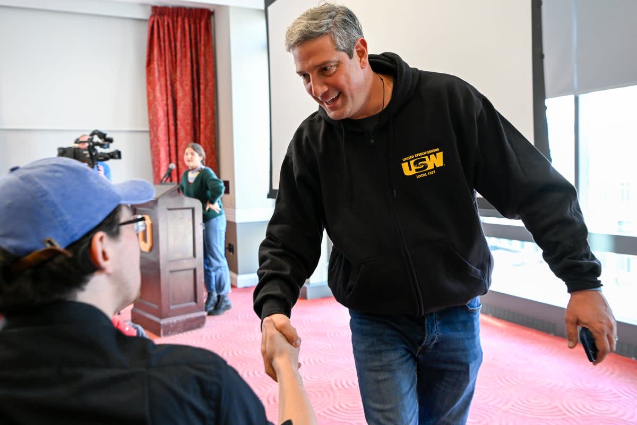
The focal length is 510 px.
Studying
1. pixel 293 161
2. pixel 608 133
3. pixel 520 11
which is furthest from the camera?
pixel 608 133

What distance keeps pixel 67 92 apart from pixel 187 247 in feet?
8.92

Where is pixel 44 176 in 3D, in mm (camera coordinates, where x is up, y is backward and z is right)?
(52, -731, -395)

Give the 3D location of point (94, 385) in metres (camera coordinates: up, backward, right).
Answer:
(-0.21, -0.61, -0.27)

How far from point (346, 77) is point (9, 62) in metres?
5.02

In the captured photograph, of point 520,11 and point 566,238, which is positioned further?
point 520,11

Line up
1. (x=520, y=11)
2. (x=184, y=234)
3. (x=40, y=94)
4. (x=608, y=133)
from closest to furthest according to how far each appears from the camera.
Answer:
(x=520, y=11) < (x=608, y=133) < (x=184, y=234) < (x=40, y=94)

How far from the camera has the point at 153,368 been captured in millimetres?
655

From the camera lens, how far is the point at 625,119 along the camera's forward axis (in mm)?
2658

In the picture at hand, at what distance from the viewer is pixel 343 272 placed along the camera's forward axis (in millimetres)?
1323

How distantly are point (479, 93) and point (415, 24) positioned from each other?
1578mm

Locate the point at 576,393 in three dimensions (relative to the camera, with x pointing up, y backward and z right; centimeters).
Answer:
(-87, -243, 124)

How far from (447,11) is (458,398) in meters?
1.90

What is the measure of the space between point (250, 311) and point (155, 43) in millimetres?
3051

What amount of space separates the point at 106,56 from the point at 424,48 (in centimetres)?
401

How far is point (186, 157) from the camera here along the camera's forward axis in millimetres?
4164

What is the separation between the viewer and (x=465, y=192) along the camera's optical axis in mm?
1235

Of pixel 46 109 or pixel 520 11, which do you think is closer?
pixel 520 11

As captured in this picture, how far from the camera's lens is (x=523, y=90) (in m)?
2.19

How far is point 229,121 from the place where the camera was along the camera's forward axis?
5.14m

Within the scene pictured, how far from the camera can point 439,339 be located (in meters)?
1.25

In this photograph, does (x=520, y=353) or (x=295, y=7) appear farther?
(x=295, y=7)

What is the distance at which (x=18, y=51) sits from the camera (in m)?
5.03
